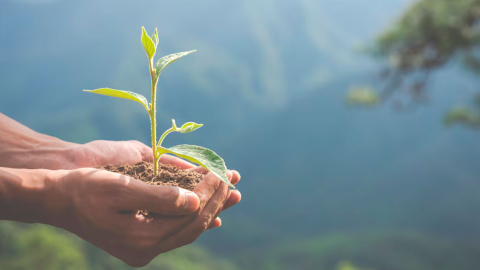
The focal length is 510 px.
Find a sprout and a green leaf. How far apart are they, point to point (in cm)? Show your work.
Sprout: pixel (151, 109), depth: about 45.2 cm
Green leaf: pixel (200, 159), depth: about 41.5 cm
Difference in the image plane: about 6.3 cm
Depth difference = 45.2 - 41.5 = 3.7 cm
Straight-line distance = sqrt(difference in the image plane^2 + depth difference^2) = sqrt(6.3^2 + 3.7^2) = 7.3 cm
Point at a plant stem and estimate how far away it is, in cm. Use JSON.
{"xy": [153, 117], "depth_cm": 45.0}
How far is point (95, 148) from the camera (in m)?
0.53
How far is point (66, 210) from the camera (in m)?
0.41
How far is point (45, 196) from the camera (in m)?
0.41
